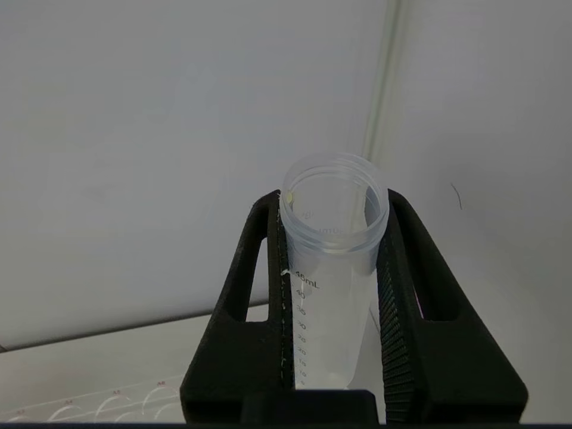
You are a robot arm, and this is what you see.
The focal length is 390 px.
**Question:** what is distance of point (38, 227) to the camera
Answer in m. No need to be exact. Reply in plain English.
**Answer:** Along the camera's viewing axis, point (38, 227) is 0.33 m out.

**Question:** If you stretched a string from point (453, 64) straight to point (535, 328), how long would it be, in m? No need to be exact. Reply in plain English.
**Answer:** The 3D distance between point (453, 64) and point (535, 328) comes to 0.15 m.

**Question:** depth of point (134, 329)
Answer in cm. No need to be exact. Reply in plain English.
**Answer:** Looking through the camera, point (134, 329) is about 45 cm away.

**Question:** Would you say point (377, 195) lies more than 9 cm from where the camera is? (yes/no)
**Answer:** Yes

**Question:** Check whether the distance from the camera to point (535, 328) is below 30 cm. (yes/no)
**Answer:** Yes

